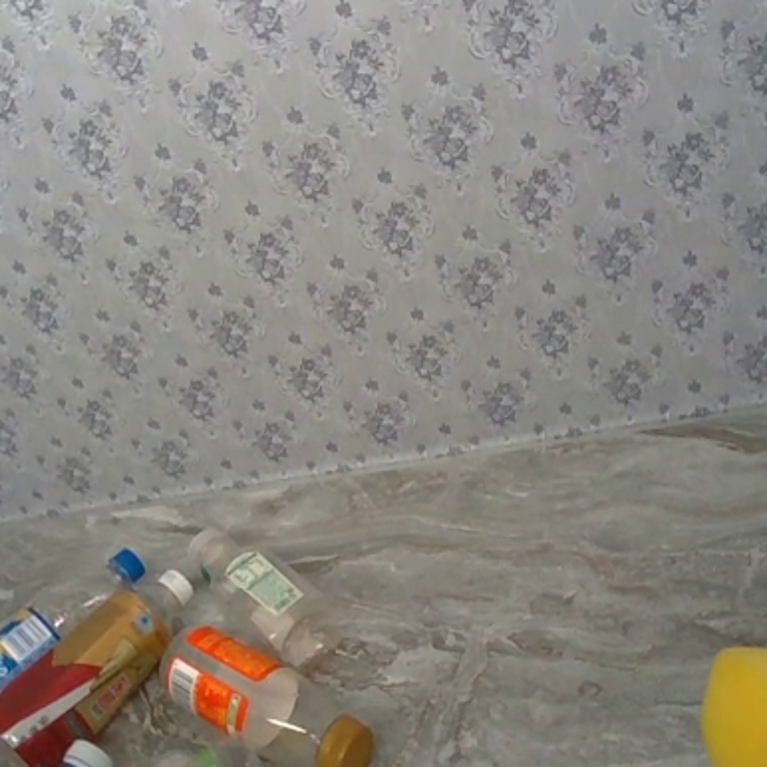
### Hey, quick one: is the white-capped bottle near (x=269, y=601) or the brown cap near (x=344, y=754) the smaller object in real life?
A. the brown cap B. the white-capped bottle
A

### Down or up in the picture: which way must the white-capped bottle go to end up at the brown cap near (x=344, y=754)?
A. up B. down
B

